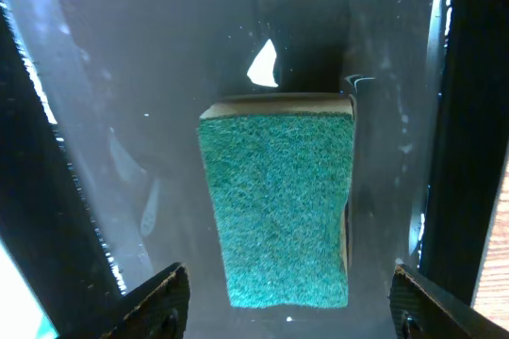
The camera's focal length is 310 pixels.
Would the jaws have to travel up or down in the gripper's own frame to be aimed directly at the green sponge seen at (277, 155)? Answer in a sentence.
Move up.
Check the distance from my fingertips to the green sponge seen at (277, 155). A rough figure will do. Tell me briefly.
Roughly 0.04 metres.
